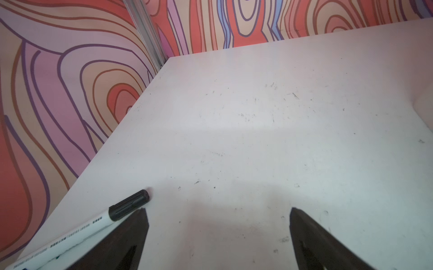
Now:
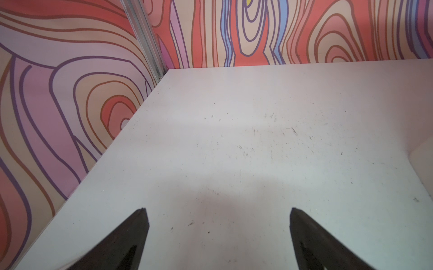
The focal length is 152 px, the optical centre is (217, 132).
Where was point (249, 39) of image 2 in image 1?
[247, 18]
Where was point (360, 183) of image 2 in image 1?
[364, 133]
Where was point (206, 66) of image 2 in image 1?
[205, 50]
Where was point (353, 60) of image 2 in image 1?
[353, 28]
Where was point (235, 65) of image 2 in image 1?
[234, 46]
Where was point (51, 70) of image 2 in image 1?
[58, 56]
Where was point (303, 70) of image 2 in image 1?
[303, 42]
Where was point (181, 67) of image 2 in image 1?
[181, 54]
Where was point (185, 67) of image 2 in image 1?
[185, 53]
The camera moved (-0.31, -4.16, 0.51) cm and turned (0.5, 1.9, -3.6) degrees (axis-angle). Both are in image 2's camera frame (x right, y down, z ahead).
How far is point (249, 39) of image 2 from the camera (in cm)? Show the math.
In image 1: (247, 18)
Lens distortion: small, but non-square pixels can throw off triangulation
Depth ≈ 37.8 cm
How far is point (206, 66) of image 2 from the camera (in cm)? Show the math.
In image 1: (205, 50)
Lens distortion: small, but non-square pixels can throw off triangulation
Depth ≈ 44.6 cm
